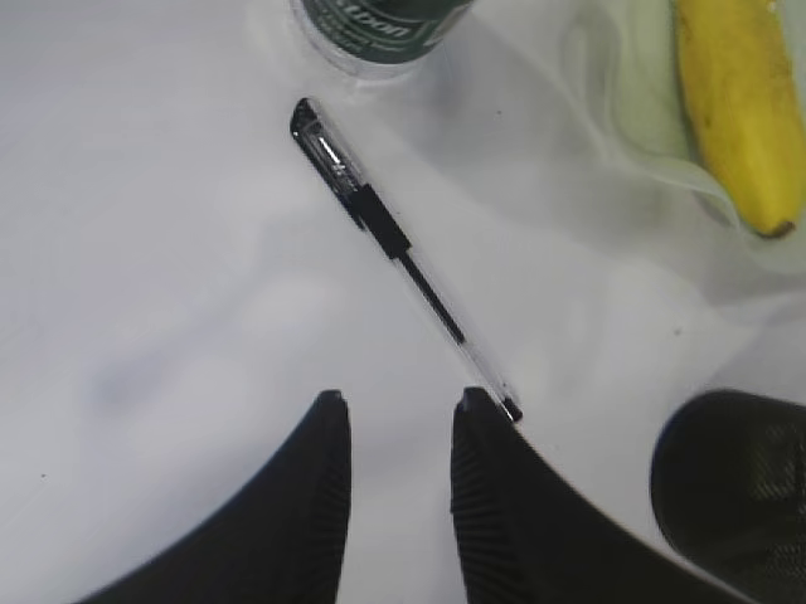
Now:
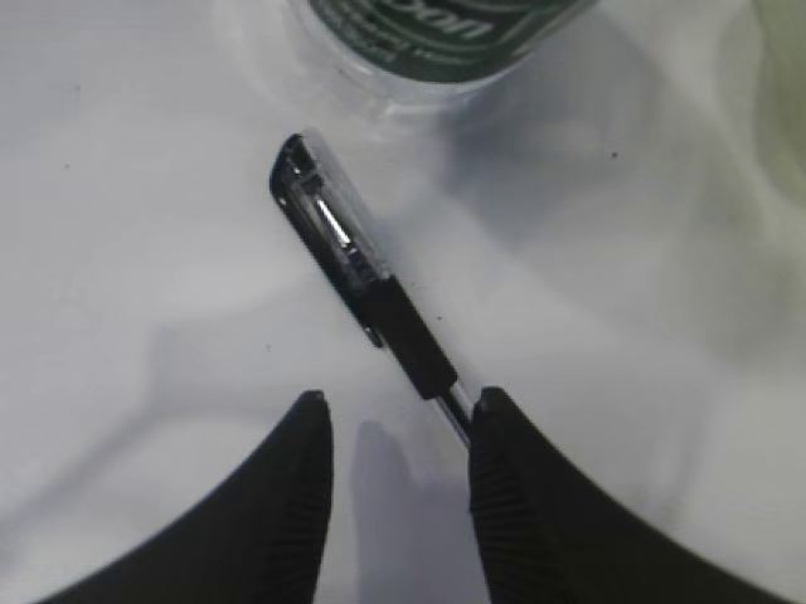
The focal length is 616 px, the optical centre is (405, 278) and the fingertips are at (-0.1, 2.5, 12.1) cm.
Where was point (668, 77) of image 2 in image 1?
[529, 62]
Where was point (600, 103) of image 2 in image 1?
[488, 80]
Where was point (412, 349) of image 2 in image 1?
[380, 227]
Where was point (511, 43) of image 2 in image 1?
[421, 38]
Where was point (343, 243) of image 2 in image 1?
[336, 163]
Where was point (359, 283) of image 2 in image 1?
[347, 187]
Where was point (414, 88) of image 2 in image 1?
[371, 68]
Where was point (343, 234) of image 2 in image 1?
[335, 158]
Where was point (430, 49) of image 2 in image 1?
[379, 43]
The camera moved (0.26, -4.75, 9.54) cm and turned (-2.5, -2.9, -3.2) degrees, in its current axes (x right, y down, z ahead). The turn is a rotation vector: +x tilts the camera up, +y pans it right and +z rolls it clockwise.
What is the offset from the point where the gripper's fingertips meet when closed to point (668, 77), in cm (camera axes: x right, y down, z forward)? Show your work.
In image 1: (529, 62)
Lens distortion: small
Corrected for the turn = (529, 62) rotated by (2.5, 2.9, 3.2) degrees = (577, 37)
Disparity in x = 577 - 668 = -91 px
Pixels from centre = 577 - 405 = 172 px
Depth = (focal length × move right - pixels from centre × move ahead) / disparity = (616 × 0.26 - 172 × 9.54) / (-91) = (160.16 - 1640.88) / (-91) = -1480.72 / (-91) = 16.3 cm
Right of the camera = (x - centre x) × depth / focal length = (668 - 405) × 16.3 / 616 = 7.0 cm
Down from the camera = (y - centre y) × depth / focal length = (77 - 278) × 16.3 / 616 = -5.3 cm
Offset = (right, down, depth) - fingertips = (7.0, -5.3, 16.3) - (-0.1, 2.5, 12.1) = (7.1, -7.8, 4.2) cm
If I closed now, would that point be between the fingertips? no
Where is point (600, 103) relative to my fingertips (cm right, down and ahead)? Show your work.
In image 1: (488, 80)
Lens distortion: small
Corrected for the turn = (488, 80) rotated by (2.5, 2.9, 3.2) degrees = (533, 54)
Disparity in x = 533 - 600 = -67 px
Pixels from centre = 533 - 405 = 128 px
Depth = (focal length × move right - pixels from centre × move ahead) / disparity = (616 × 0.26 - 128 × 9.54) / (-67) = (160.16 - 1221.12) / (-67) = -1060.96 / (-67) = 15.8 cm
Right of the camera = (x - centre x) × depth / focal length = (600 - 405) × 15.8 / 616 = 5.0 cm
Down from the camera = (y - centre y) × depth / focal length = (103 - 278) × 15.8 / 616 = -4.5 cm
Offset = (right, down, depth) - fingertips = (5.0, -4.5, 15.8) - (-0.1, 2.5, 12.1) = (5.1, -7.0, 3.7) cm
If I closed now, would that point be between the fingertips? no
